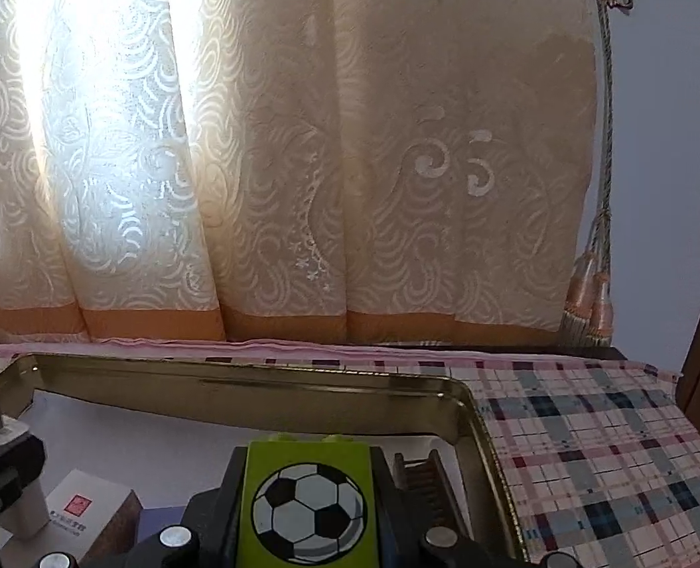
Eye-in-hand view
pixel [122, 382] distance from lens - 22.2 cm
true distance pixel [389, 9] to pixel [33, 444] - 32.2 cm
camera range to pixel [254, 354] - 31.5 cm
